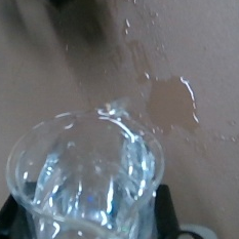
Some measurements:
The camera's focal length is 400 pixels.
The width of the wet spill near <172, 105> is 3.6 cm.
